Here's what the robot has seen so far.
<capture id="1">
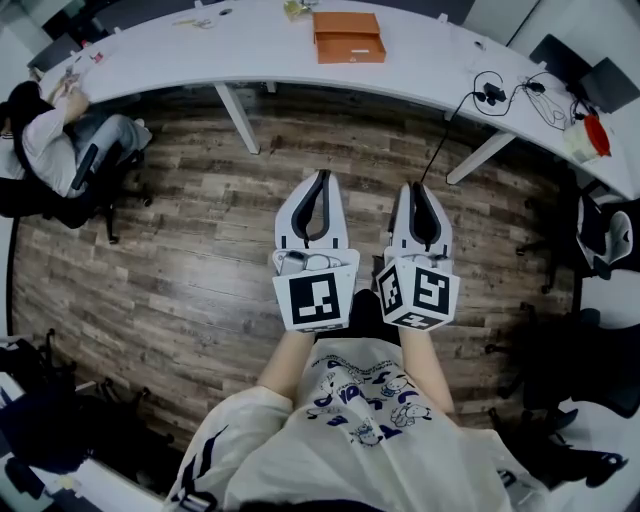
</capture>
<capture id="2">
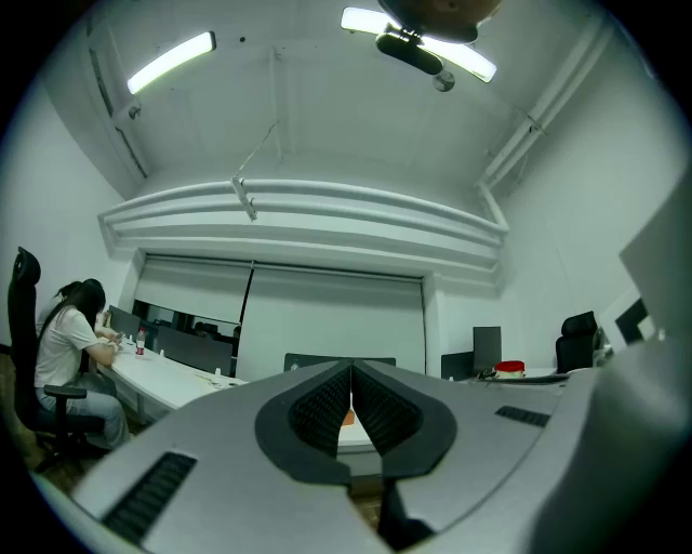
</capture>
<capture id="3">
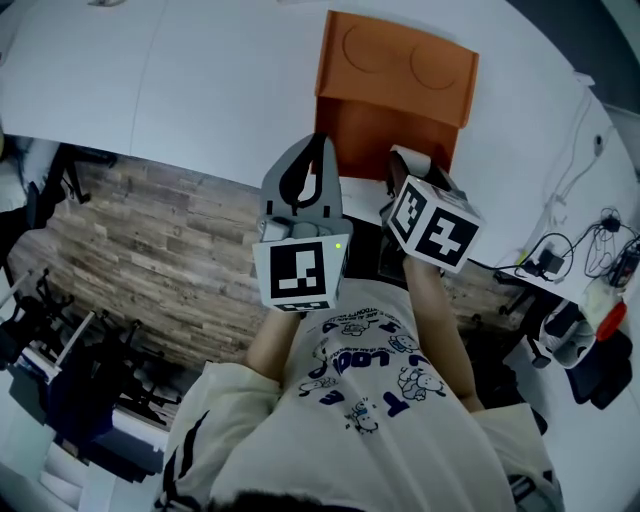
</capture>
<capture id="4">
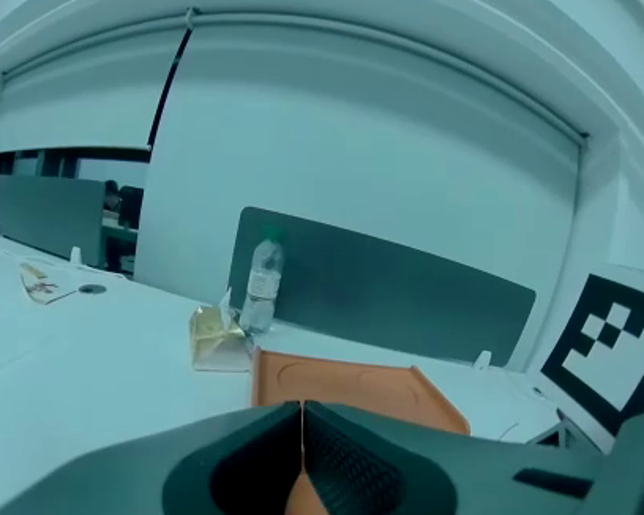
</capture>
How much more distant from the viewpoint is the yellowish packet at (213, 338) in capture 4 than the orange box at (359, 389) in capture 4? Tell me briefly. Approximately 0.05 metres.
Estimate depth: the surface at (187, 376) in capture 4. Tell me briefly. About 0.30 metres.
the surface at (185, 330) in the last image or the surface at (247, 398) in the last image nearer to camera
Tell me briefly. I'd say the surface at (247, 398) in the last image.
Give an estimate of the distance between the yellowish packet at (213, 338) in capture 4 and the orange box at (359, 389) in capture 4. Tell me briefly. Best guess: 0.22 metres.
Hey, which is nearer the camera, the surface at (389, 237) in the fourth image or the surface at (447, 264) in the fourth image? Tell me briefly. Closer: the surface at (447, 264) in the fourth image
